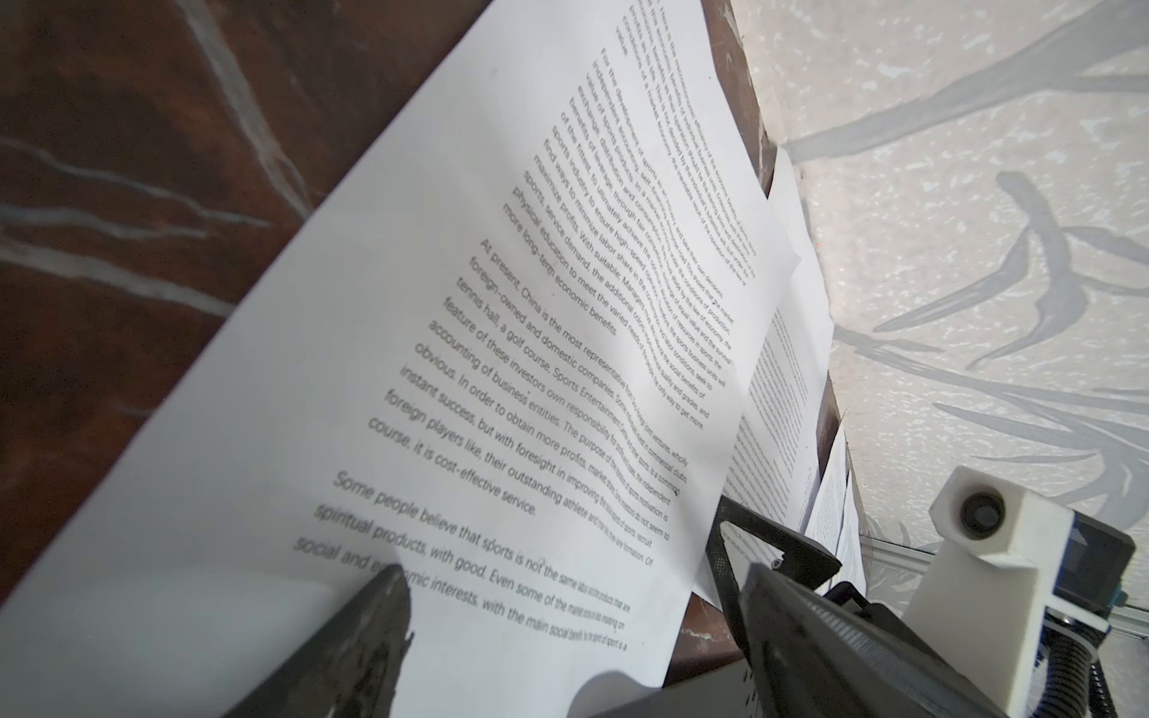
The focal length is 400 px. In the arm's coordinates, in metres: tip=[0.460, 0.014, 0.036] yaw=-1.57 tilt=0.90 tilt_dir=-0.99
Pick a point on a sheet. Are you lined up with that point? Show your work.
Sheet: pixel (461, 399)
Where the gripper would land if lowered vertically: (482, 541)
Offset right in the picture ≈ -0.007 m
Offset up in the picture ≈ 0.039 m
Picture right, in the arm's axes = (cos(yaw), sin(yaw)) = (cos(-1.57), sin(-1.57)) = (0.001, -1.000)
Picture up, in the arm's axes = (-sin(yaw), cos(yaw)) = (1.000, 0.001)
Move = offset right · picture right + offset up · picture up = -0.007 · (0.001, -1.000) + 0.039 · (1.000, 0.001) = (0.039, 0.007) m
Goal = tip + move = (0.460, 0.014) + (0.039, 0.007) = (0.499, 0.021) m
Distance to move = √(0.039² + 0.007²) = 0.040 m
Lined up (within 0.02 m)? 0.040 ≥ 0.02, so no
